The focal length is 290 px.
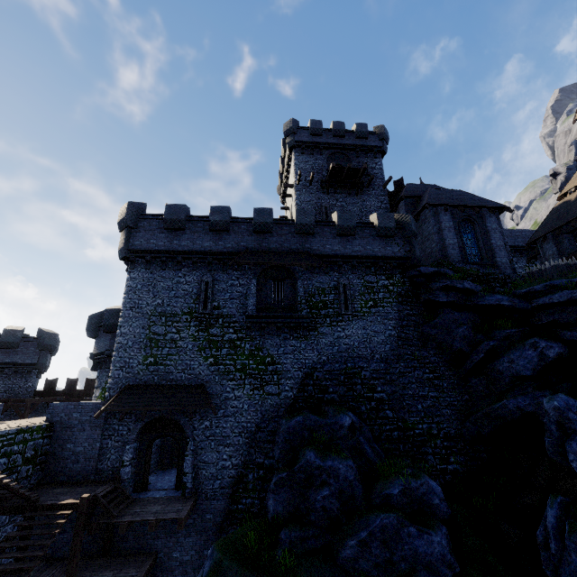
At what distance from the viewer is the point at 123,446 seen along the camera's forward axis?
1568 cm

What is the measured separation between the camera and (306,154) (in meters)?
30.8

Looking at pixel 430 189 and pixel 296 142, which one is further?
pixel 296 142

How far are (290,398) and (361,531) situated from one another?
7266 mm

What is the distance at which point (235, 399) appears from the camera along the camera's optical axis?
55.8 feet

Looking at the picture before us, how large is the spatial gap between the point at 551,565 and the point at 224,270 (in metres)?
20.1

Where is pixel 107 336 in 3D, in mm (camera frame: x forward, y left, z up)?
(22031, 13804, -3683)

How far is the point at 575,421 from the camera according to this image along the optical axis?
1173cm

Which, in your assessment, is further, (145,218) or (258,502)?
(145,218)

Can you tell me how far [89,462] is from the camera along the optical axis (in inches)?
598

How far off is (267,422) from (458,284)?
49.1ft

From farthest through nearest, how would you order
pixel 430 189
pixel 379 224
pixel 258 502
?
pixel 430 189 → pixel 379 224 → pixel 258 502

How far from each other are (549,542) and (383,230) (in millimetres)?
17266

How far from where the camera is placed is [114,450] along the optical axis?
51.1 feet

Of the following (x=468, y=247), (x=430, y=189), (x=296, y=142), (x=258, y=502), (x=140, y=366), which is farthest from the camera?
(x=296, y=142)

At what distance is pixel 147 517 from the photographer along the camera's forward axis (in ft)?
41.4

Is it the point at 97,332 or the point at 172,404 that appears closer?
the point at 172,404

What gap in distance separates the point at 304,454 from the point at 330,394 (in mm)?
4453

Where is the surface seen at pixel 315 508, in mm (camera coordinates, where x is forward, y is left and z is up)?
(12125, -1118, -9264)

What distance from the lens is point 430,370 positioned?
18.2 meters

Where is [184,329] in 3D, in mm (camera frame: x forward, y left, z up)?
(18047, 6514, -2566)

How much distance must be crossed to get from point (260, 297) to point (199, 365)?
5.71 metres

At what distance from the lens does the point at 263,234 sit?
20359 mm
